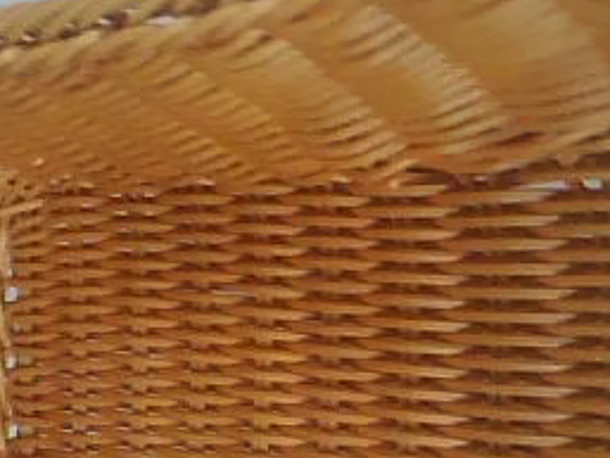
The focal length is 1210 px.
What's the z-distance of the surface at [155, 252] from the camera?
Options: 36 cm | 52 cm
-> 36 cm
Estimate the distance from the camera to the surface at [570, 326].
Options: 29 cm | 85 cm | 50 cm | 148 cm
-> 29 cm
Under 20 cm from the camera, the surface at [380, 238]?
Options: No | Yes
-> No
